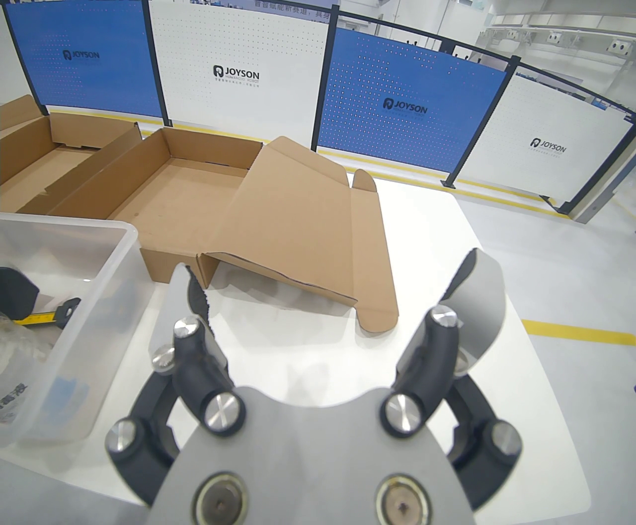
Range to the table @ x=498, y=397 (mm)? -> Maybe 275 mm.
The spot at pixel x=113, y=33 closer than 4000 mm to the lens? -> Yes.
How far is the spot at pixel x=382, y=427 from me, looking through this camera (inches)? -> 2.1 in or so.
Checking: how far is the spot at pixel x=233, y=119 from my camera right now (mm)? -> Its depth is about 2301 mm.
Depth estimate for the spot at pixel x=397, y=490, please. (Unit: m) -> 0.045 m, roughly.
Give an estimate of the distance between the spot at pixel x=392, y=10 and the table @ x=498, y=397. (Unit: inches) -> About 119.0 in.
